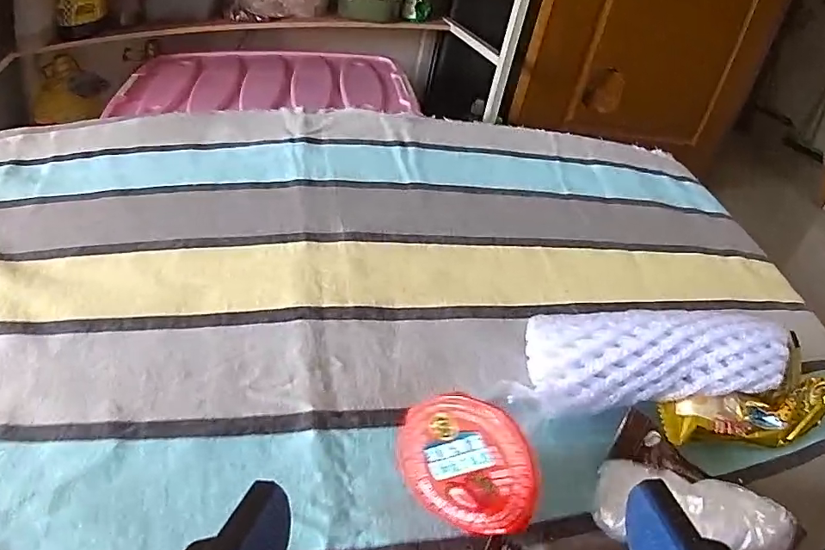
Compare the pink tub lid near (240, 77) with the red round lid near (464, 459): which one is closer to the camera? The red round lid
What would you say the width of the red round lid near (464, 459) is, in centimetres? 4.5 cm
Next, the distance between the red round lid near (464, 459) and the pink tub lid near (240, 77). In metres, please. 0.922 m
